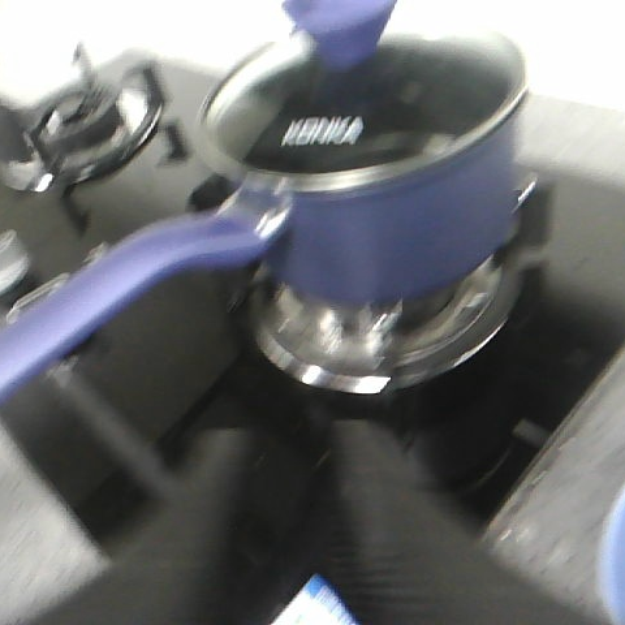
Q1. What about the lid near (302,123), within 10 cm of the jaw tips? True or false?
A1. False.

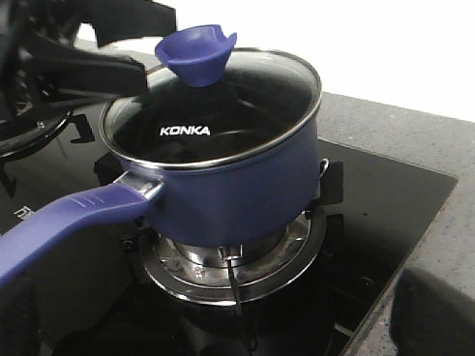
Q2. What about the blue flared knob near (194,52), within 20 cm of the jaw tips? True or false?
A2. False.

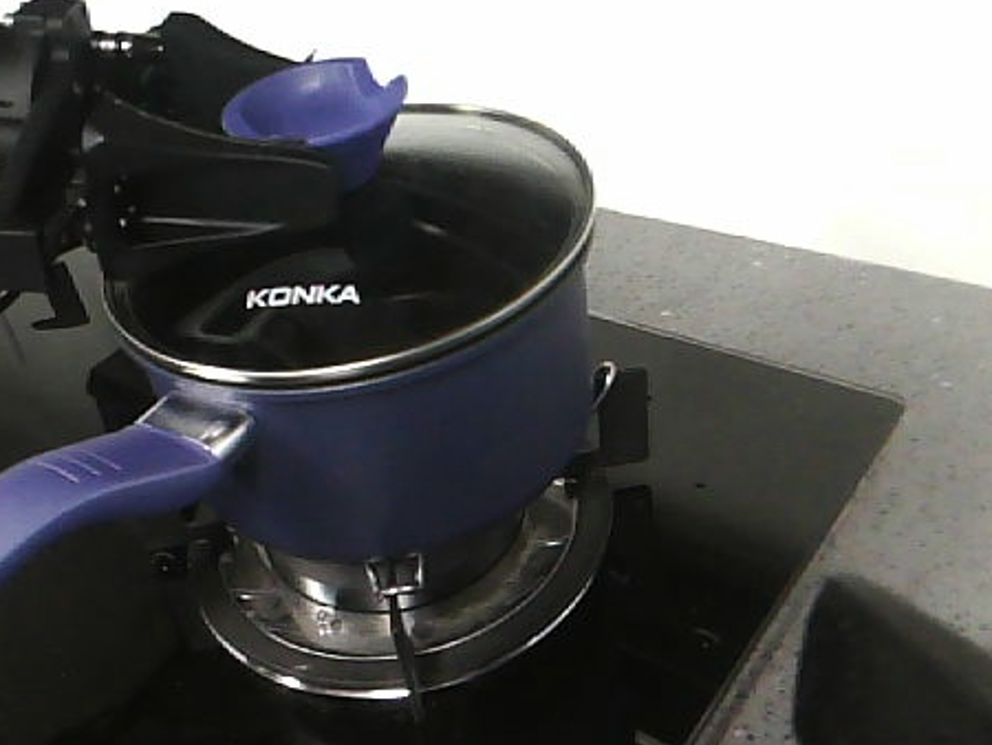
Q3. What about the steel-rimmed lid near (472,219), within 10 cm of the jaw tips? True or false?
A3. False.

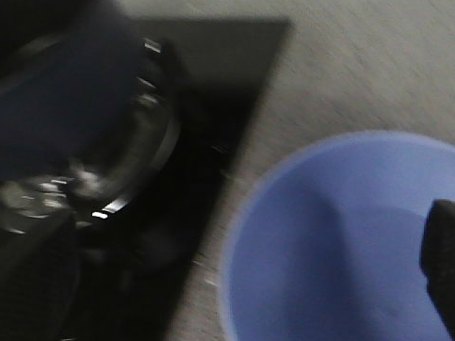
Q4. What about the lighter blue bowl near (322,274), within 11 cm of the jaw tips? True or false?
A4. False.

